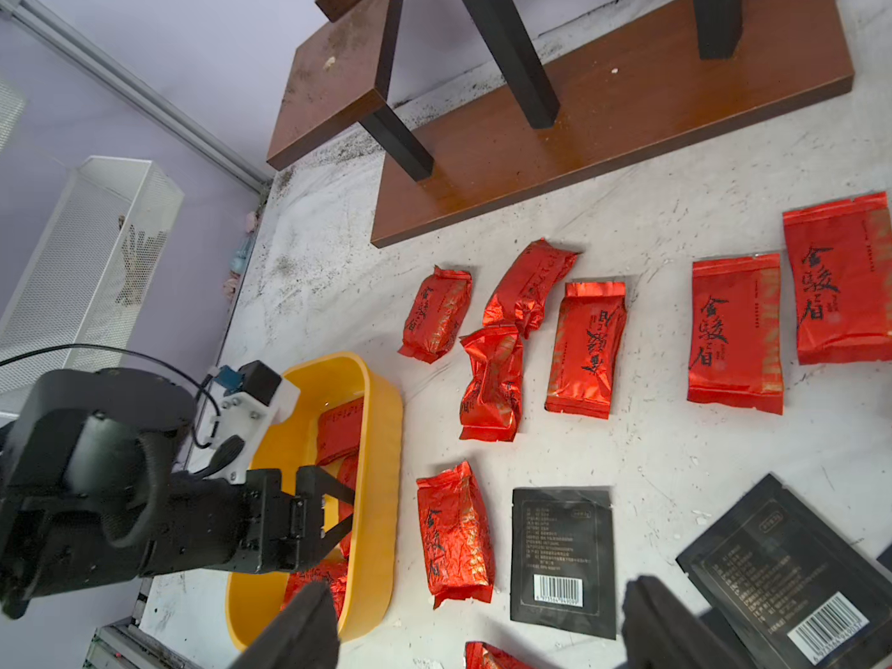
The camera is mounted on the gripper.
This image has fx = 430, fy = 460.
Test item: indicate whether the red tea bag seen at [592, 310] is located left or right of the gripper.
Right.
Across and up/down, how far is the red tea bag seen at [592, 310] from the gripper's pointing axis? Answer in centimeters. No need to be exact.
9 centimeters to the right, 4 centimeters down.
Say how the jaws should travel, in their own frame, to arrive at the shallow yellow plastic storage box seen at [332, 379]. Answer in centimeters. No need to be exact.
16 centimeters to the left, 14 centimeters down, 34 centimeters forward.
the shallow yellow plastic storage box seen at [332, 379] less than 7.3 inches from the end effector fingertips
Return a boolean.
False
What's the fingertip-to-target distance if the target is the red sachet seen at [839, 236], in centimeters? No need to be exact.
32 centimeters.
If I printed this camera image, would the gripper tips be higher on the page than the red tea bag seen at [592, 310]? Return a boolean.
False.
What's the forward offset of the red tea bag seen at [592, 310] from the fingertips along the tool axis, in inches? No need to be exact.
11 inches.
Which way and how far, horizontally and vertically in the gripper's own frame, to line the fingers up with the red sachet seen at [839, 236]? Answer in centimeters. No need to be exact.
23 centimeters to the right, 3 centimeters up.
